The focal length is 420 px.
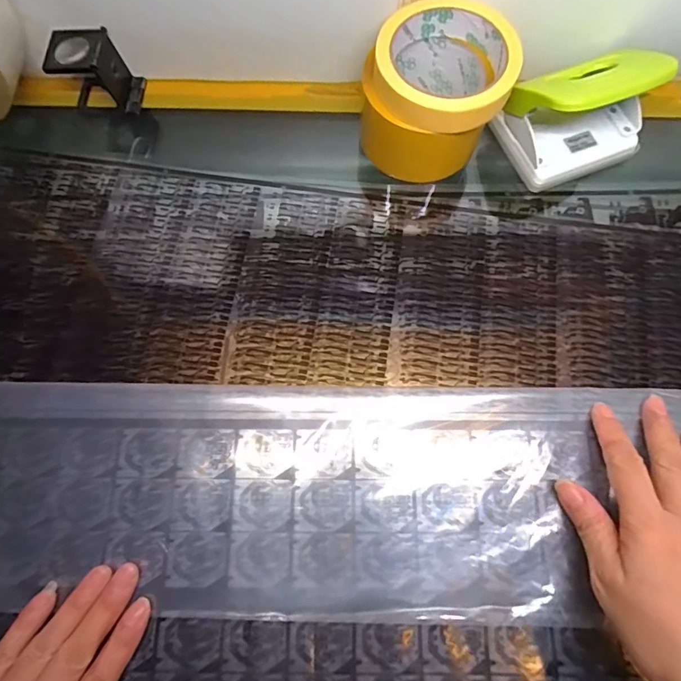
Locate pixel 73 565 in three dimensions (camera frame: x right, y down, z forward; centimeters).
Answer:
(-16.9, 14.2, 26.3)

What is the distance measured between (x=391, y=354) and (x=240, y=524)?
15.0 cm

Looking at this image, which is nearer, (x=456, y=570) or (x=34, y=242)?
(x=456, y=570)

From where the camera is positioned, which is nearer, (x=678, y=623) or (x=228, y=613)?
(x=678, y=623)

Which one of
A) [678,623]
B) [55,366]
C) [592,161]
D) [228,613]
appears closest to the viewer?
[678,623]

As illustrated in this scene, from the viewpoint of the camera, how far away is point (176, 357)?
29.7 centimetres

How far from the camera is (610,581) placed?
21.7cm

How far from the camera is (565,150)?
33.0 cm

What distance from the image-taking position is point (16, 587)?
0.261 metres

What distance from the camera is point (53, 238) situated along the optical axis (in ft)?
1.076

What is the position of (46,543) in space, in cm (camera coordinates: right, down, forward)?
(-18.8, 12.9, 26.6)

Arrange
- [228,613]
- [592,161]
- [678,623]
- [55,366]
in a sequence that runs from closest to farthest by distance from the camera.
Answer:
1. [678,623]
2. [228,613]
3. [55,366]
4. [592,161]

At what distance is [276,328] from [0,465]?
0.666 ft

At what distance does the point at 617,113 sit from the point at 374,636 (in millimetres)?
423

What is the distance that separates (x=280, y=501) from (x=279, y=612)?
0.206ft

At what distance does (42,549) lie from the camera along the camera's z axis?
26.5cm

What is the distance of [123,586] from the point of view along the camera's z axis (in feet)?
0.822

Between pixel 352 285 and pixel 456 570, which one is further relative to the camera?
pixel 352 285

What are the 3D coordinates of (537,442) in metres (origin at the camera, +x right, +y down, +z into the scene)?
(0.131, 0.068, 0.278)

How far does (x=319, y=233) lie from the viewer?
326 millimetres

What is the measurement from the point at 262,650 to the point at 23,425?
0.216 metres

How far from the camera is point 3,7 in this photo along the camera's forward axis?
298mm

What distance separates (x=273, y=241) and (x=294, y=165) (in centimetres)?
31.4
